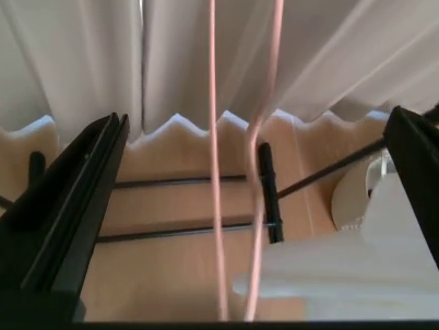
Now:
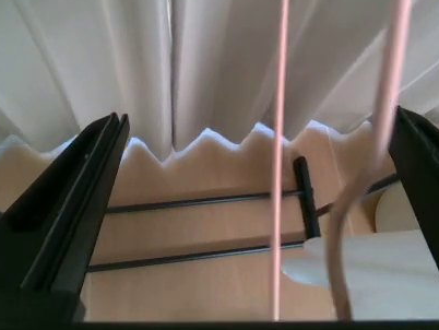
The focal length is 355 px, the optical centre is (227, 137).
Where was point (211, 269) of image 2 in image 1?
[176, 247]
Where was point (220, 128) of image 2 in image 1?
[188, 114]
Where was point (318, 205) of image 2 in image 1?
[279, 189]
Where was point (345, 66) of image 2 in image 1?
[306, 59]
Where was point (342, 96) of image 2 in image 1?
[304, 87]
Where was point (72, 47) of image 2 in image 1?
[45, 29]
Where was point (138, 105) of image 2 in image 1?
[108, 88]
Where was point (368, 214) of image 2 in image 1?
[325, 199]
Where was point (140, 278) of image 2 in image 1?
[107, 254]
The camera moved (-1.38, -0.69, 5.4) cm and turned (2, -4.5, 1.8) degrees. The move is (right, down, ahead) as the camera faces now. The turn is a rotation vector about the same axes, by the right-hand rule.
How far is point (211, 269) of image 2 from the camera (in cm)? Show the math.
In image 1: (176, 247)
Lens distortion: small
Corrected for the turn = (176, 247) rotated by (-2, 4.5, -1.8) degrees = (207, 261)
Shift in y = 261 - 269 = -8 px, too small to triangulate
Estimated depth ~ 104.8 cm
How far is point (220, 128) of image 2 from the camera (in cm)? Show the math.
In image 1: (188, 114)
Lens distortion: small
Corrected for the turn = (188, 114) rotated by (-2, 4.5, -1.8) degrees = (216, 127)
Shift in x = 216 - 220 = -4 px, too small to triangulate
Estimated depth ~ 110.7 cm
